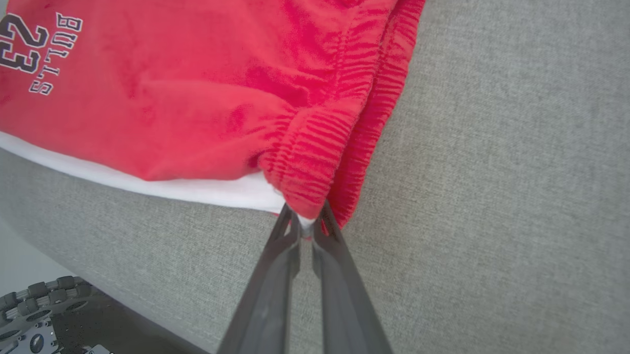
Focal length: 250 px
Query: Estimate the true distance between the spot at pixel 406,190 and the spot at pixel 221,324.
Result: ~4.4 in
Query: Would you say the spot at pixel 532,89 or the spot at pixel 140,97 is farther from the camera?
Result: the spot at pixel 140,97
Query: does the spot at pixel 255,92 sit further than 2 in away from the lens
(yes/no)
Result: yes
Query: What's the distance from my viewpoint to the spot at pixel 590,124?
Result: ~4.0 in
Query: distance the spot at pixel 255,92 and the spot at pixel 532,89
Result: ~4.9 in
